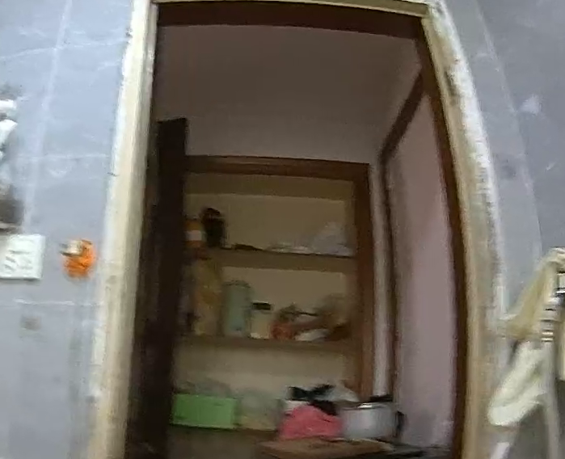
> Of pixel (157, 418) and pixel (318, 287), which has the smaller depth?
Pixel (157, 418).
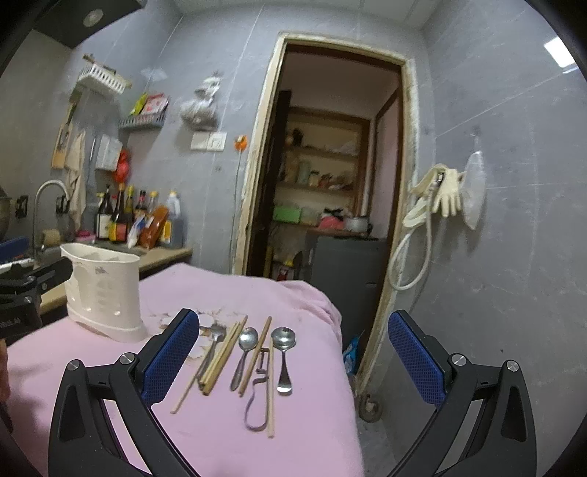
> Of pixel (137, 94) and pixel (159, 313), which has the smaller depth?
Pixel (159, 313).
